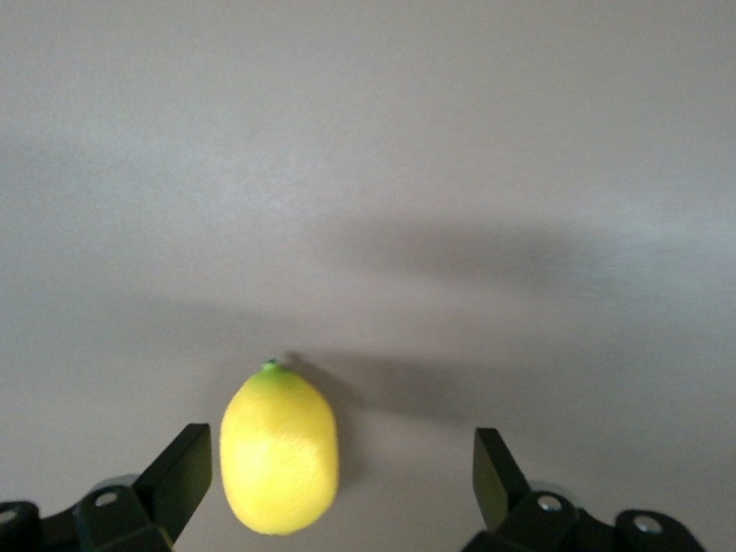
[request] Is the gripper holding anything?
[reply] No, its jaws are open and it isn't holding anything.
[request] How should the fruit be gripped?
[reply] Gently, around its middle
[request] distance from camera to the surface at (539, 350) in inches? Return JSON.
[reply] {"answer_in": 10.3}
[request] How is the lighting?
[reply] Dim and uneven, with soft shadows
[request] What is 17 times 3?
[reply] 17 times 3 is 51.
